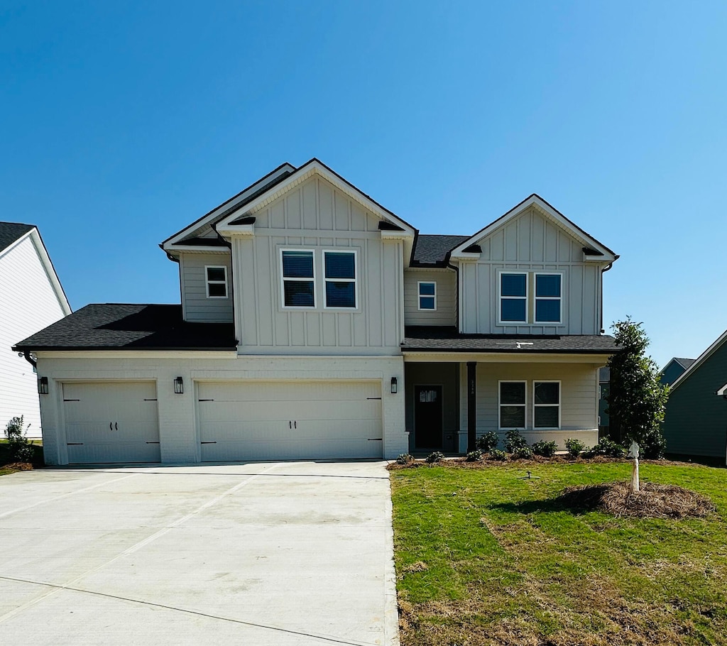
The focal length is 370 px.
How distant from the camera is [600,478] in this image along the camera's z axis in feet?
23.4

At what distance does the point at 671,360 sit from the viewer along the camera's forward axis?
23062 millimetres

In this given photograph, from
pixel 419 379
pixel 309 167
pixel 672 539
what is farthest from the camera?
pixel 419 379

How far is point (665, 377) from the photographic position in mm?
23734

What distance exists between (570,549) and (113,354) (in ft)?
33.3

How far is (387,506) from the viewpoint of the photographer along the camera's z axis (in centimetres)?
594

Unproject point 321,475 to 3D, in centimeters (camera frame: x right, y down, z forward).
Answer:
(-91, 335, 816)

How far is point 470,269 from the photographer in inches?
444

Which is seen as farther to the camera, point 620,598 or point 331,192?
point 331,192

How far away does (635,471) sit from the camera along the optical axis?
537cm

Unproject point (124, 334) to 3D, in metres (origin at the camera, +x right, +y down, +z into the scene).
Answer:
(-6.32, 0.31, 9.82)

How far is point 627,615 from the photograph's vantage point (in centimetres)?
291

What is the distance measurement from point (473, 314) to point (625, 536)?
7.45 meters

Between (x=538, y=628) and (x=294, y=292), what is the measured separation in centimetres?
833

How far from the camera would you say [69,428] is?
9523mm

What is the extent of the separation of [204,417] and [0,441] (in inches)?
321

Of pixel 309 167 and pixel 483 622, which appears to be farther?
pixel 309 167

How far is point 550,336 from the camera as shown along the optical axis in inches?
440

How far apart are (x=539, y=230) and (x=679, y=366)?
723 inches

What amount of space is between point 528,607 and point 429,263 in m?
9.93

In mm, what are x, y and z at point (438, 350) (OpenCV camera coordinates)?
(1987, 725, 9844)

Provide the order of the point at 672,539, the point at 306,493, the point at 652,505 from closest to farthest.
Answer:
the point at 672,539, the point at 652,505, the point at 306,493

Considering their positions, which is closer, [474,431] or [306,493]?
[306,493]
